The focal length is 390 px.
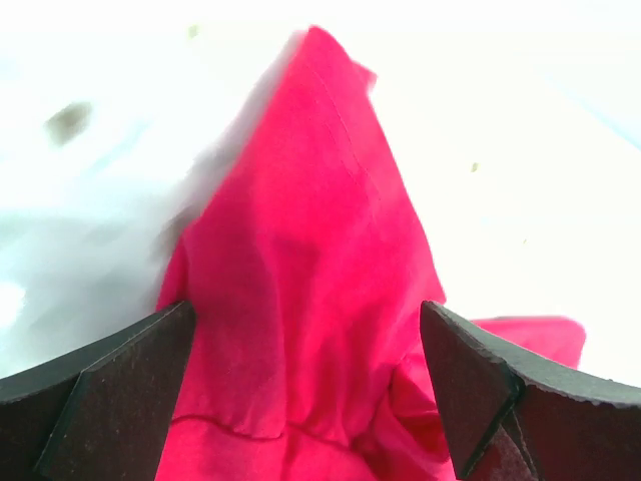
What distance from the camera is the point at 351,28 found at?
0.15 meters

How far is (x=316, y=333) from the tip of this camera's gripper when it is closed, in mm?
28

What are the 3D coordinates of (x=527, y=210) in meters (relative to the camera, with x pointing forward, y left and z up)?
(0.239, -0.124, 0.020)

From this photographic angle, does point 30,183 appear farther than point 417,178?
No

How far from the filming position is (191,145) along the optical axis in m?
0.14

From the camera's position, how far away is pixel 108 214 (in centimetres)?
12.9

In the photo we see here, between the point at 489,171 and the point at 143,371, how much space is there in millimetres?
191

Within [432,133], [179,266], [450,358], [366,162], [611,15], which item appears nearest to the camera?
[450,358]

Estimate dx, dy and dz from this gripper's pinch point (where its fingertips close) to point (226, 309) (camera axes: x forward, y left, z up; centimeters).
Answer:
(0.2, 3.0, -0.1)

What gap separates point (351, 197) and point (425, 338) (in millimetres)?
64

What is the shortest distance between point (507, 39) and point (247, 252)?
0.17m

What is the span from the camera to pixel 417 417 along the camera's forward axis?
0.19 m

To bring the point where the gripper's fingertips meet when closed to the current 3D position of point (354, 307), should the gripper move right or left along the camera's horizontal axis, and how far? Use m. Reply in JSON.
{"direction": "right", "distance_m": 0.020}

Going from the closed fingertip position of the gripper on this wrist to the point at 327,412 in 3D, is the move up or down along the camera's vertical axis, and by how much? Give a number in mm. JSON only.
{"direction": "down", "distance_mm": 55}

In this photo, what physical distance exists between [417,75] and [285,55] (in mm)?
63

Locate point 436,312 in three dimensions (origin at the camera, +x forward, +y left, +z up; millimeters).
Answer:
(128, -36, -22)

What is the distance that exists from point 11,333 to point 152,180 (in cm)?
6.6

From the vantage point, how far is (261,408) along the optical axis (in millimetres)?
161

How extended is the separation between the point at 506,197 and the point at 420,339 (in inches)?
3.82

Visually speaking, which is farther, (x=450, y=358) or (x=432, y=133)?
(x=432, y=133)

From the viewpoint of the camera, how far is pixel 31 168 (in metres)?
0.12

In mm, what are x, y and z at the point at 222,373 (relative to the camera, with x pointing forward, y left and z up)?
(155, 42, -52)

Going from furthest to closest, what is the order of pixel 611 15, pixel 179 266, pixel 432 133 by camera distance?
pixel 611 15 → pixel 432 133 → pixel 179 266

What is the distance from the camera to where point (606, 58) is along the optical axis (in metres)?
0.23

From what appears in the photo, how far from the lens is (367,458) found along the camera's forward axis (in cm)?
19.7

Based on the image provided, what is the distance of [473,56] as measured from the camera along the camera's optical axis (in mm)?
185

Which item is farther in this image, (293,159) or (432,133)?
(432,133)
